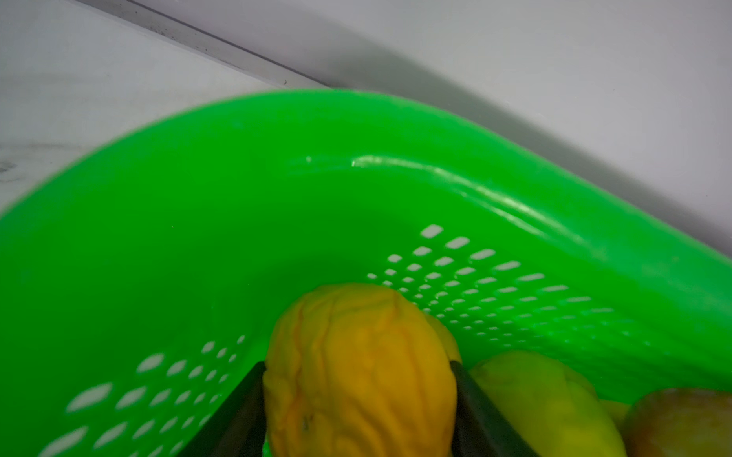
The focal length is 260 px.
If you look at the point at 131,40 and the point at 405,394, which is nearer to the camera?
the point at 405,394

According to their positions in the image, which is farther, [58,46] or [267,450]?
[58,46]

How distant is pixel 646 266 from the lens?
2.65 inches

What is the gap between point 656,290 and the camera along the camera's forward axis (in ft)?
0.22

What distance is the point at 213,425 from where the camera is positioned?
64 mm

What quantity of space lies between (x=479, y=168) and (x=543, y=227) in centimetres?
2.1

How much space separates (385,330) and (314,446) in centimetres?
3.1

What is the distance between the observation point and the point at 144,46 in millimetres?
142

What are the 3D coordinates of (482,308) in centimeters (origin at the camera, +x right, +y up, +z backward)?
(4.2, -2.7, -9.7)

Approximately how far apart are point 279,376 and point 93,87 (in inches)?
6.68

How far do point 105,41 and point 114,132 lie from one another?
0.05 meters

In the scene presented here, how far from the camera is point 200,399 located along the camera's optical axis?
0.08 m

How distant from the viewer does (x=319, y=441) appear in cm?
6.5

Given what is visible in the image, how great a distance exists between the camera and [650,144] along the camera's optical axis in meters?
0.15

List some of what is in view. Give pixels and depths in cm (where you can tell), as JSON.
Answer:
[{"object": "orange pear", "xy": [359, 386], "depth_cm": 6.5}, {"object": "green basket", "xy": [274, 179]}, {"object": "green pear", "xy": [539, 402]}]

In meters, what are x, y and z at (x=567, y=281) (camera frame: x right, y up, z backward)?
(0.055, -0.013, -0.074)

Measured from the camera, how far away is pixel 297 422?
0.224 feet

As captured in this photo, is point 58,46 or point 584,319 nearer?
point 584,319
